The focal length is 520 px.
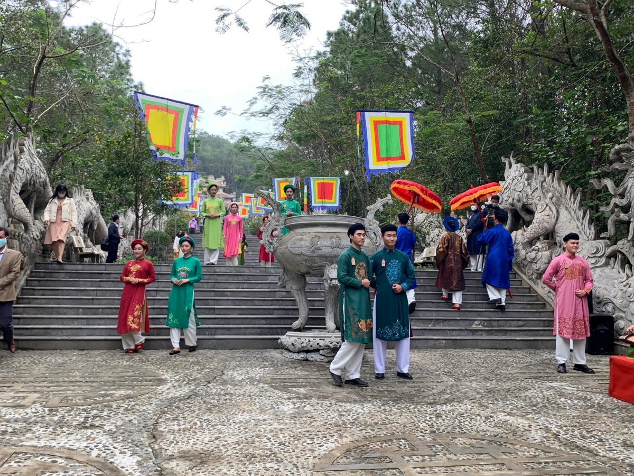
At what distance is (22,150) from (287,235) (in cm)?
468

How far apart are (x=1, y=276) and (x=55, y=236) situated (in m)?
2.89

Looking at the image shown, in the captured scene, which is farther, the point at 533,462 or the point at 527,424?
the point at 527,424

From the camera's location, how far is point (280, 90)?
754 inches

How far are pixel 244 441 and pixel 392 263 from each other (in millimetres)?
2421

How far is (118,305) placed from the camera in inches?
292

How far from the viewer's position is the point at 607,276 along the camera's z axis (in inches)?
287

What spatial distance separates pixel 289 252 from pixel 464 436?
9.92 ft

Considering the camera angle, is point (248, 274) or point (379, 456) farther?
point (248, 274)

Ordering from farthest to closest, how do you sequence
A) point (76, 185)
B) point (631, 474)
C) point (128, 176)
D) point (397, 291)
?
1. point (76, 185)
2. point (128, 176)
3. point (397, 291)
4. point (631, 474)

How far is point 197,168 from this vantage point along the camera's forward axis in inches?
2003

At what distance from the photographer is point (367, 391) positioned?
4.44 meters

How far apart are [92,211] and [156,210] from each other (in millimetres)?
1440

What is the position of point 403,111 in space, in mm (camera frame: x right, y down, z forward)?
(1807, -2620, 10883)

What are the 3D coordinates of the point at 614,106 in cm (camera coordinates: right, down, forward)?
(564, -249, 991)

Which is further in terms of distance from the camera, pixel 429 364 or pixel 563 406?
pixel 429 364

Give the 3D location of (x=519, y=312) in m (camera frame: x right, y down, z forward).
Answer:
(3.11, 1.15, 8.02)

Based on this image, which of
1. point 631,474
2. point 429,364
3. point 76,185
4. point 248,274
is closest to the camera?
point 631,474

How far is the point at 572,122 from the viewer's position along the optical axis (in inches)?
386

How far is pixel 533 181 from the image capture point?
9492 mm

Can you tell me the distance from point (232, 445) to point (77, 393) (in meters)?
1.80

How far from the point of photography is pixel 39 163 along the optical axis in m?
8.34

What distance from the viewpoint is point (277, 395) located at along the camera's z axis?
4227 mm
